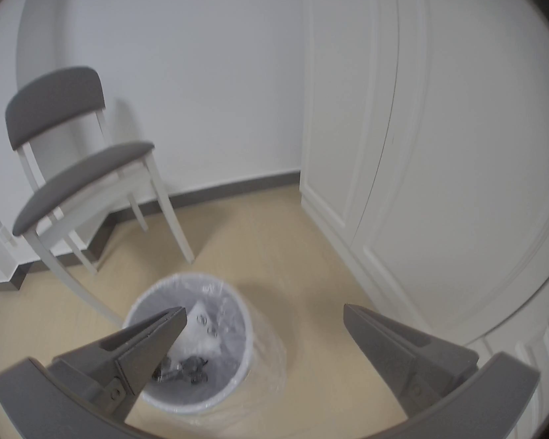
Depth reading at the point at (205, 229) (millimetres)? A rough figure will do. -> 750mm.
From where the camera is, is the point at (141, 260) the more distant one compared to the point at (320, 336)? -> Yep.
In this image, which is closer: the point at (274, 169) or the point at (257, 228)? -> The point at (257, 228).
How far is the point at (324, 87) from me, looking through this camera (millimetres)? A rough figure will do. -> 453mm.
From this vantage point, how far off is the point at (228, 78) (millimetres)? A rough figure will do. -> 602mm.
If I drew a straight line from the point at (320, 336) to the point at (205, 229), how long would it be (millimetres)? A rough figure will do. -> 624mm.
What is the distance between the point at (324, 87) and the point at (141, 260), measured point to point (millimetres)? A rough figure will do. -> 945mm.
